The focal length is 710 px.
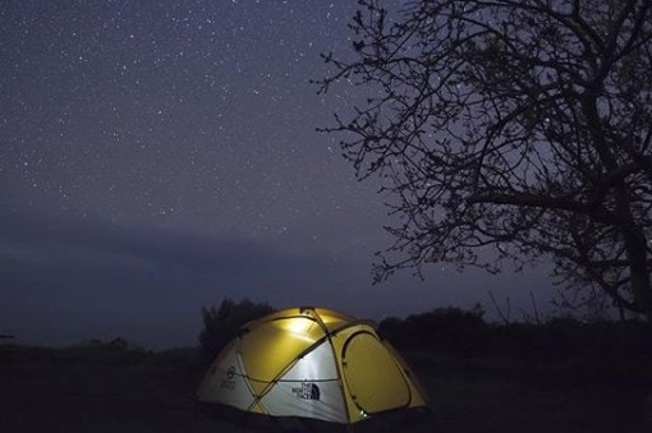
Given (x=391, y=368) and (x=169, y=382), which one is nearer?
(x=391, y=368)

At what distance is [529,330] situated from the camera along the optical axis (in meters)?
16.4

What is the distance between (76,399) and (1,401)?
3.59ft

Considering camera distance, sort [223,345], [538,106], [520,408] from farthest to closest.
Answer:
1. [223,345]
2. [520,408]
3. [538,106]

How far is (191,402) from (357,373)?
124 inches

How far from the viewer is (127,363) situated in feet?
51.1

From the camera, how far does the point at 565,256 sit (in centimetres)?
945

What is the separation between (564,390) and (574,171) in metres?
4.88

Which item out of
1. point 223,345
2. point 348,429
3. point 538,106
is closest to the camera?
point 538,106

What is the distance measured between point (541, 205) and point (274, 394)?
4439 mm

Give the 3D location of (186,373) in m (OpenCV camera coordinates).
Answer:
(-2.75, 3.09, 13.87)

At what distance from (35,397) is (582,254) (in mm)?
8277

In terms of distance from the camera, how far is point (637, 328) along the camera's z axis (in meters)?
14.9

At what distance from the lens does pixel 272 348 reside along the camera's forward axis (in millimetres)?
10317

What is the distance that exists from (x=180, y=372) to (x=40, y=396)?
346 cm

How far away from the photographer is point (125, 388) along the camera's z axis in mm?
12399

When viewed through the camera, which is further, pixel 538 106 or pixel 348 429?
pixel 348 429

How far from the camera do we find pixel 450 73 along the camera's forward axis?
25.9 ft

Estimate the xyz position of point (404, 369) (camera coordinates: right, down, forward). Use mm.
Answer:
(1178, 2303, 10659)

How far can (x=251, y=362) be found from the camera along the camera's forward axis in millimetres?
10333

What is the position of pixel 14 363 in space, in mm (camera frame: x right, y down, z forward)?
(-6590, 3113, 14843)

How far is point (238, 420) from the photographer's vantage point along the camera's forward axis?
10.0m
